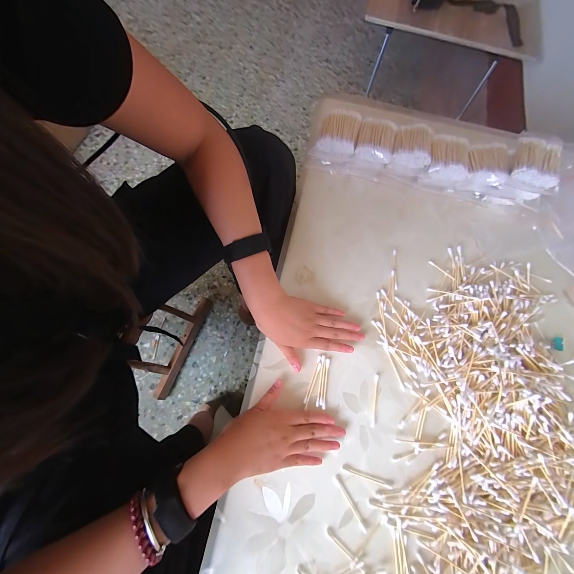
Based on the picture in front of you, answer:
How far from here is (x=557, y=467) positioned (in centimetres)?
31.1

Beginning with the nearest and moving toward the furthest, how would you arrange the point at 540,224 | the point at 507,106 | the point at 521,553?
the point at 521,553 → the point at 540,224 → the point at 507,106

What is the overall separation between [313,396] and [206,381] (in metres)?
0.477

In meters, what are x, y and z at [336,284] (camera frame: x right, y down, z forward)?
(0.079, -0.004, 0.396)

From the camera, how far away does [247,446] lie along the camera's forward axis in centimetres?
27.9

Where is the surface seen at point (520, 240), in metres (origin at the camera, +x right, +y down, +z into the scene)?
(0.405, -0.081, 0.427)

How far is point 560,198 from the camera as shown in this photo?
435 mm

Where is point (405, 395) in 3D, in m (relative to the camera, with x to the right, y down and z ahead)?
(0.169, 0.156, 0.353)

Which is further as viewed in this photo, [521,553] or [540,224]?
[540,224]

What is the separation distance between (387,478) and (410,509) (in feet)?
0.134

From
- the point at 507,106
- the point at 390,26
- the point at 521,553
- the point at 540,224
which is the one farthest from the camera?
the point at 507,106

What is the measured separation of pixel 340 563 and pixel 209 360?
54.2 centimetres

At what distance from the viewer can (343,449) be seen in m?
0.333

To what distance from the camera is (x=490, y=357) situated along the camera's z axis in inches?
13.71

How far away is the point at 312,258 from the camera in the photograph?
402 millimetres

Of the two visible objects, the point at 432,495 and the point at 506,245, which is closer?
the point at 432,495

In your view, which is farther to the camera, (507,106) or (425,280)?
(507,106)

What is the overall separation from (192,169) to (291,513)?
441mm

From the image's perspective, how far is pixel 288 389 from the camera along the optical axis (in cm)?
35.0

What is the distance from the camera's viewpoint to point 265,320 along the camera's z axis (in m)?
0.321

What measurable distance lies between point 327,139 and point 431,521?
0.557 meters

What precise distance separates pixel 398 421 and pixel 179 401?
60.2cm

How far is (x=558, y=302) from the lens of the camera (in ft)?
1.320
